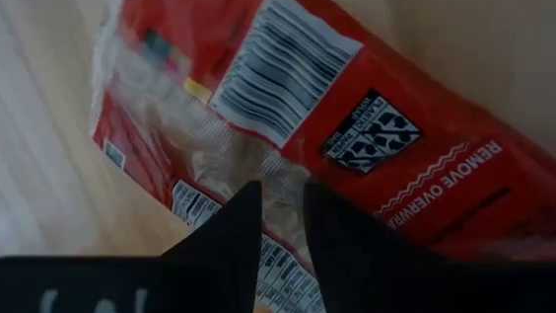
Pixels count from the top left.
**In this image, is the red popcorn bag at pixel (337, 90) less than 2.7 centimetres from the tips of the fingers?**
No

